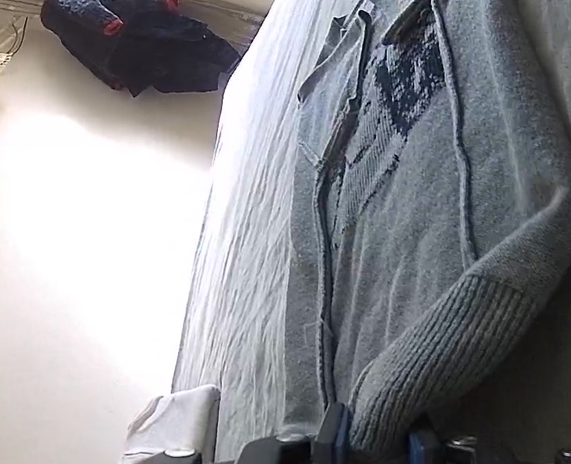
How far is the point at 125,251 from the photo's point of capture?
2270mm

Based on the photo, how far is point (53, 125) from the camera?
97.91 inches

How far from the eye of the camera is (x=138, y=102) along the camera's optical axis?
2738 mm

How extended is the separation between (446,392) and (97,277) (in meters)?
2.21

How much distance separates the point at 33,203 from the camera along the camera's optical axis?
2219mm

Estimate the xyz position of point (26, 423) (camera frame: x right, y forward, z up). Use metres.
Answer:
(-1.059, 1.736, -0.705)

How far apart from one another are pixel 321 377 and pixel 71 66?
115.22 inches

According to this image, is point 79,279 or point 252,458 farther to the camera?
point 79,279

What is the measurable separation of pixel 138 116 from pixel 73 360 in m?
1.38

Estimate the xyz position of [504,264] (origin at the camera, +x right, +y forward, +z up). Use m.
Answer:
(0.061, 0.133, -0.008)

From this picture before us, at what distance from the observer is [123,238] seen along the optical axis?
2304 millimetres

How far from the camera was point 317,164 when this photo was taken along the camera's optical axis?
0.49 meters

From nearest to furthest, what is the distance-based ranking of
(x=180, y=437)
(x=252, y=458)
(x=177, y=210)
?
(x=252, y=458) → (x=180, y=437) → (x=177, y=210)

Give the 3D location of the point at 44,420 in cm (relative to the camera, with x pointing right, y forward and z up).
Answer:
(-98.4, 176.7, -70.0)

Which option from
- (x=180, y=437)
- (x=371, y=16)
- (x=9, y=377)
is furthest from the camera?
(x=9, y=377)

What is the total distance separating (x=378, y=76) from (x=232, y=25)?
267.0 cm

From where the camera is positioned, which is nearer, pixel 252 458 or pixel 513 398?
pixel 252 458

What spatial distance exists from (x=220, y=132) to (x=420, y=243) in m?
1.80

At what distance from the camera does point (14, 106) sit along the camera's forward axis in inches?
96.25

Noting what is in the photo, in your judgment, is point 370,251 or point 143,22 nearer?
point 370,251

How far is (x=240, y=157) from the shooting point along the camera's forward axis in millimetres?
1187

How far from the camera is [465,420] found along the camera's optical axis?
0.17 metres

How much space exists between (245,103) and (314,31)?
70.9 centimetres
